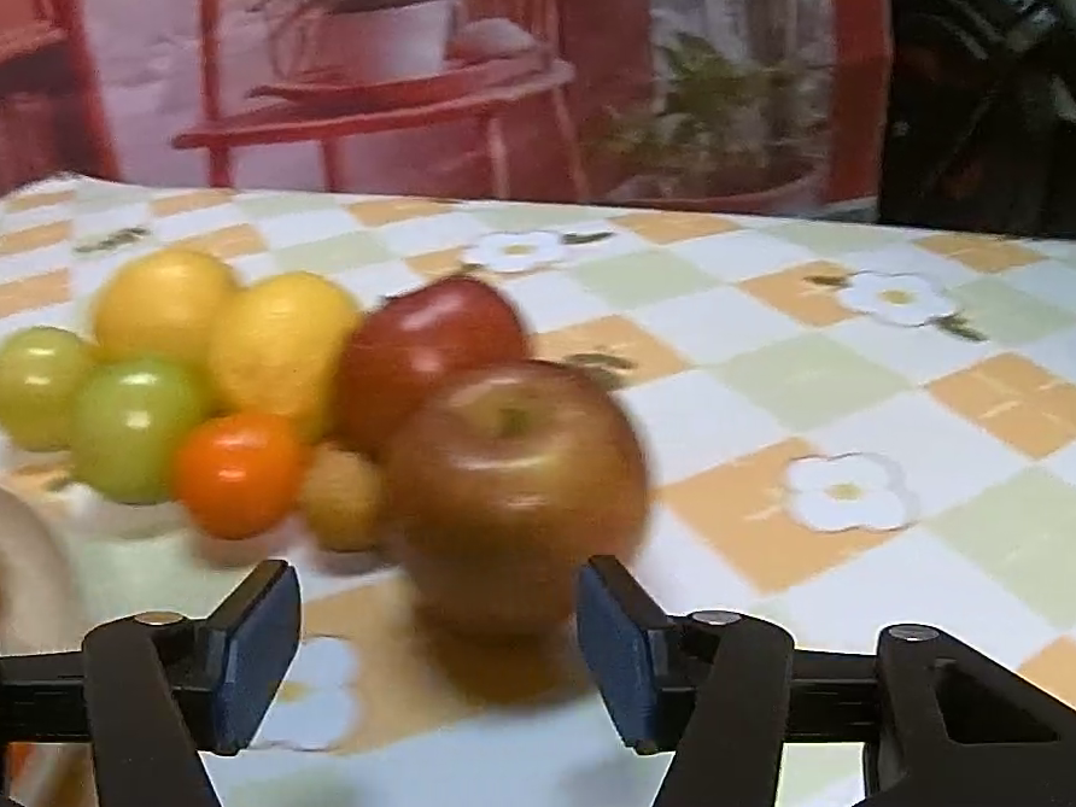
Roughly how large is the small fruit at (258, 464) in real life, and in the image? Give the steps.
True span: about 3.9 cm
Opposite edges: (182, 503), (302, 443)
Apparent span = sqrt((302 - 182)^2 + (503 - 443)^2) = 134 px
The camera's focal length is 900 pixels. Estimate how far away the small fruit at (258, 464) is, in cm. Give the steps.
Depth = focal length * true span / apparent span = 900 * 3.9 / 134 = 26.2 cm
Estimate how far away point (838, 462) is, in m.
0.252
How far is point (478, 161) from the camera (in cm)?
102.7
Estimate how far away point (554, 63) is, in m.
1.004
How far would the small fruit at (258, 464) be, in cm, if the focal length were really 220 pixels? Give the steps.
Depth = focal length * true span / apparent span = 220 * 3.9 / 134 = 6.4 cm
